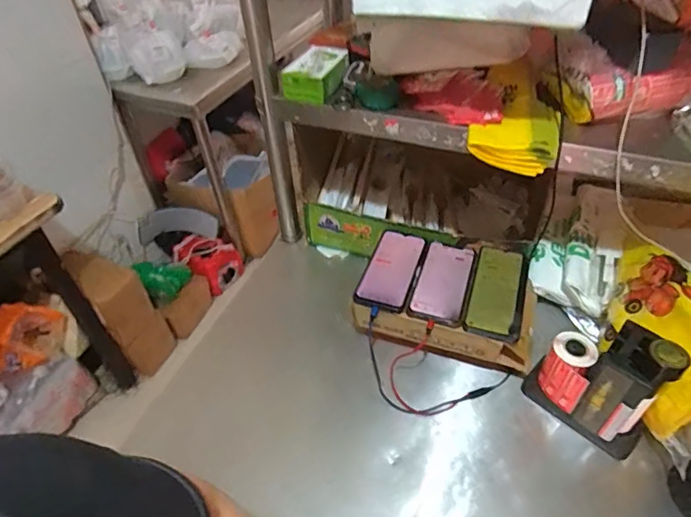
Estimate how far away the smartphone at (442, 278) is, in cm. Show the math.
Edge pixels: (452, 246), (432, 319)
Actual size across the view ≈ 11.5 cm
Size in the image = √((452 - 432)² + (319 - 246)²) = 76 px
Focal length ≈ 470 px
Depth = focal length × actual size / size in the image = 470 × 11.5 / 76 = 71.1 cm
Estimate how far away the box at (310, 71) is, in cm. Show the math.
Edge pixels: (279, 75), (344, 75)
Actual size across the view ≈ 9.9 cm
Size in the image = 344 - 279 = 65 px
Depth = focal length × actual size / size in the image = 470 × 9.9 / 65 = 71.6 cm
